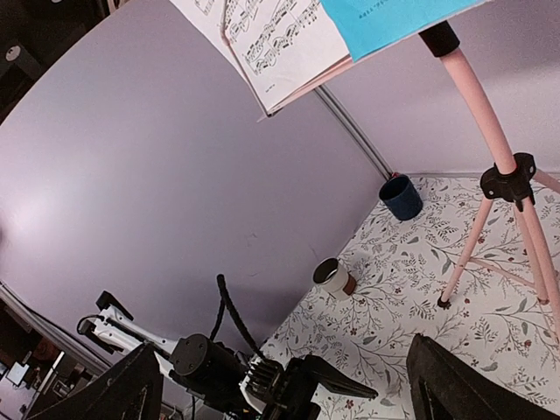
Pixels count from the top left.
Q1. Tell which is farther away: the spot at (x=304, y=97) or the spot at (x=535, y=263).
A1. spot at (x=304, y=97)

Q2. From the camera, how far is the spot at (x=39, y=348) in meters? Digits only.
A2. 0.657

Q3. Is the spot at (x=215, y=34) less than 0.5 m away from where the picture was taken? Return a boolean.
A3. true

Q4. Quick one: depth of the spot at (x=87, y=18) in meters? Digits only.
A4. 2.140

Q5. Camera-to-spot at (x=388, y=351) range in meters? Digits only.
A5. 0.484

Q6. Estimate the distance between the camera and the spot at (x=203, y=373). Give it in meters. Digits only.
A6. 0.287

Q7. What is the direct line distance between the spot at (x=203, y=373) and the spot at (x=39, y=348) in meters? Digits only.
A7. 0.819

